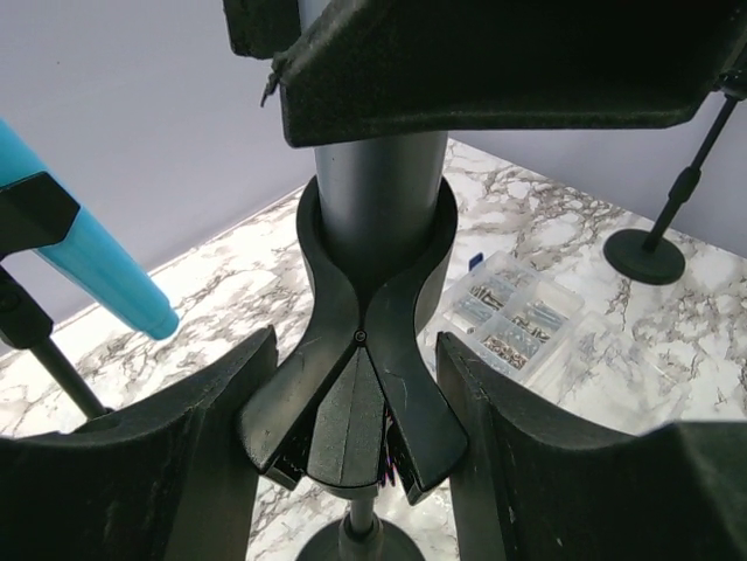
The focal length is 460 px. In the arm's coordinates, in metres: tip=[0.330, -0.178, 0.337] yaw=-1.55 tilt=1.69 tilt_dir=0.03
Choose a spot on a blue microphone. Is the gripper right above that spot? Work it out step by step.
Blue microphone: at (89, 256)
Spot straight below the gripper: (357, 343)
Error right in the picture ≈ -0.148 m
Error up in the picture ≈ 0.093 m
Picture right, in the arm's axes = (cos(yaw), sin(yaw)) = (cos(-1.55), sin(-1.55)) = (0.021, -1.000)
Picture up, in the arm's axes = (-sin(yaw), cos(yaw)) = (1.000, 0.021)
Move = error right * picture right + error up * picture up = -0.148 * (0.021, -1.000) + 0.093 * (1.000, 0.021) = (0.090, 0.150) m
Target = tip + move = (0.330, -0.178) + (0.090, 0.150) = (0.420, -0.028) m
Length of the move = sqrt(0.090^2 + 0.150^2) = 0.175 m
Lined up (within 0.02 m)? 0.175 >= 0.02, so no
